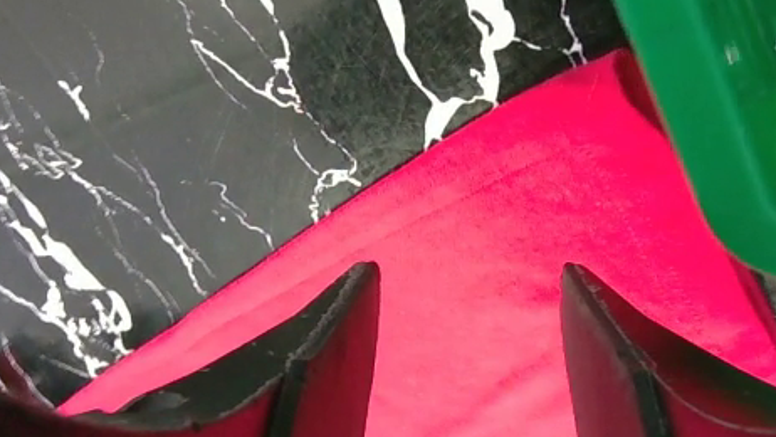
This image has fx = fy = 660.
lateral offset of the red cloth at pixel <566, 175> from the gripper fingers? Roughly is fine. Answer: 1 inch to the right
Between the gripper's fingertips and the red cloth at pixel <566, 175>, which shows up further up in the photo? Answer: the red cloth at pixel <566, 175>
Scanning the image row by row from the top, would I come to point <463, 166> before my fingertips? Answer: yes
